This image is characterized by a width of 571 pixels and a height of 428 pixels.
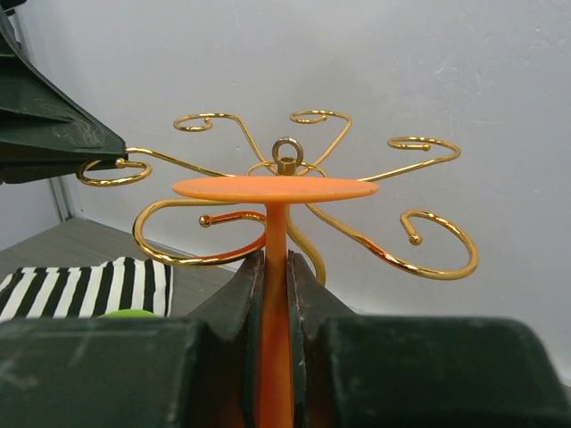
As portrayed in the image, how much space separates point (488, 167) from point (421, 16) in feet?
0.649

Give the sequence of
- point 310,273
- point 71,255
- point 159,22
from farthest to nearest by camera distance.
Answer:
point 71,255, point 159,22, point 310,273

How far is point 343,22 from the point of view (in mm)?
439

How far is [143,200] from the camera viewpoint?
0.731 meters

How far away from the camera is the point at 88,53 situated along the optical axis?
25.02 inches

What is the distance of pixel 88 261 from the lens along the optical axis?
2.209 ft

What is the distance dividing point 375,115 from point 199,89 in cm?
28.6

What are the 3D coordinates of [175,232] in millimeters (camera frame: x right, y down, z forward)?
(-218, 30, 725)

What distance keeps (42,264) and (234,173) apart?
413 millimetres

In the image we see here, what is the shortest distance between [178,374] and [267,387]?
0.098 metres

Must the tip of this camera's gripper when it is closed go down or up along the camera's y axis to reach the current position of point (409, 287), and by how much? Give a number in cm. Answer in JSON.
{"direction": "down", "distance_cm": 9.2}

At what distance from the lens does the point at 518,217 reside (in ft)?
1.448

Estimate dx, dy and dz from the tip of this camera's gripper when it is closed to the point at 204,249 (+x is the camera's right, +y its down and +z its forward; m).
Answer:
(-0.151, 0.045, 0.558)

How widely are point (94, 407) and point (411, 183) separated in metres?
0.498

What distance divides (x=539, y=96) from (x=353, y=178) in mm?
235

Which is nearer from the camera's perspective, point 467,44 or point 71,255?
point 467,44

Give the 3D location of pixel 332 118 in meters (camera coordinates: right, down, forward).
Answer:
(0.073, -0.141, 0.494)

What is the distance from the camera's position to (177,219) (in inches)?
27.88

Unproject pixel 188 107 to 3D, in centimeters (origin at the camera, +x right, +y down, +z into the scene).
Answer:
(-15.6, -18.7, 59.2)

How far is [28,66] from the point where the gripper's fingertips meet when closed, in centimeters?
19.9

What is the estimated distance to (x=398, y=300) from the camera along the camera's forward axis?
56.6 centimetres

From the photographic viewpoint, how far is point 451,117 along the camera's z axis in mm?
429

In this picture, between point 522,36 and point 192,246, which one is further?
point 192,246

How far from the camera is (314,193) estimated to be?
0.371 feet

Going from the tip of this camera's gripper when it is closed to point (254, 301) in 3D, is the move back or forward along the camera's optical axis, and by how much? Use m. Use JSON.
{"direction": "back", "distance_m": 0.058}

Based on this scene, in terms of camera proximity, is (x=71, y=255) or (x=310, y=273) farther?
(x=71, y=255)

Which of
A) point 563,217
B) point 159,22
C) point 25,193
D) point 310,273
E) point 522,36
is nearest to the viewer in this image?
point 310,273
